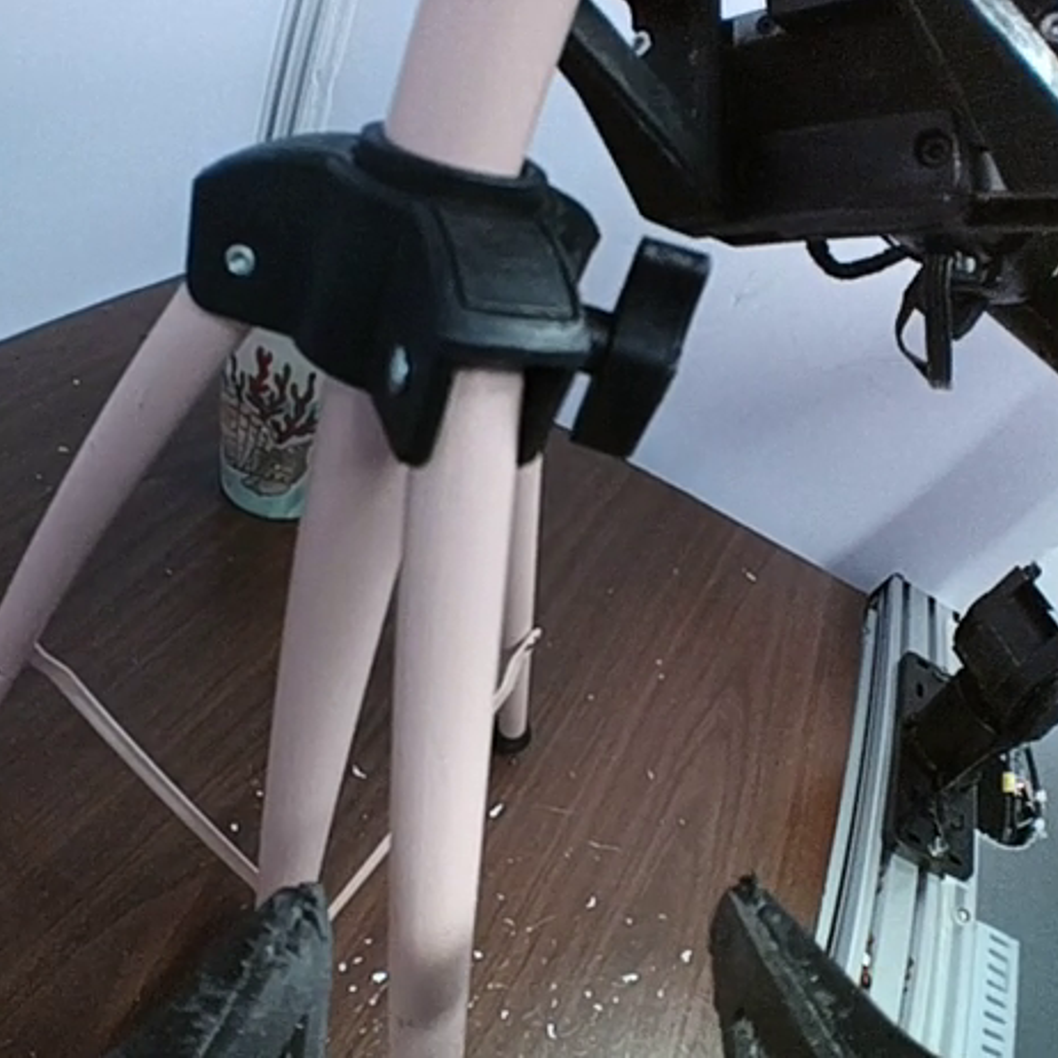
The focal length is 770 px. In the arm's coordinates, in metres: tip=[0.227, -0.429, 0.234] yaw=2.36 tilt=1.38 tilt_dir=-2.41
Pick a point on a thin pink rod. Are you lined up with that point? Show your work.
Thin pink rod: pixel (188, 342)
Spot straight below the gripper: (485, 970)
Gap right in the image ≈ -0.066 m
Gap up in the image ≈ 0.062 m
Image right, in the arm's axes = (cos(yaw), sin(yaw)) = (cos(2.36), sin(2.36)) = (-0.710, 0.704)
Image up, in the arm's axes = (-sin(yaw), cos(yaw)) = (-0.704, -0.710)
Move = gap right × image right + gap up × image up = -0.066 × (-0.710, 0.704) + 0.062 × (-0.704, -0.710) = (0.003, -0.090) m
Goal = tip + move = (0.227, -0.429) + (0.003, -0.090) = (0.230, -0.519) m
Length of the move = √(0.003² + (-0.090)²) = 0.090 m
Lined up (within 0.02 m)? 0.090 ≥ 0.02, so no
